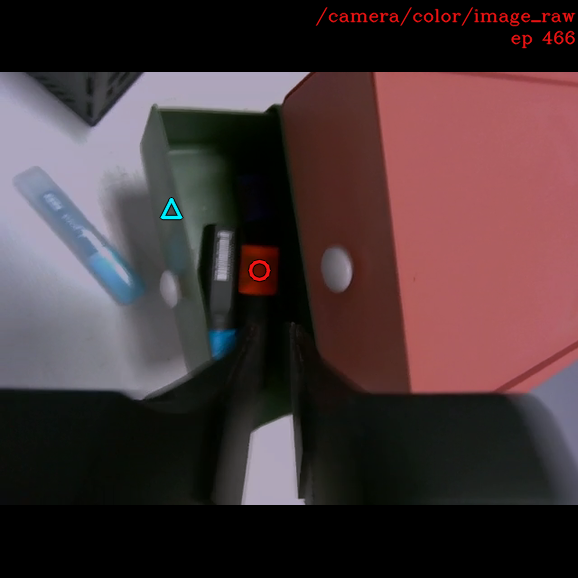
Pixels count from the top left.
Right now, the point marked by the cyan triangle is 91 millimetres from the gripper tips.
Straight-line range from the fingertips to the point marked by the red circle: 99 millimetres.
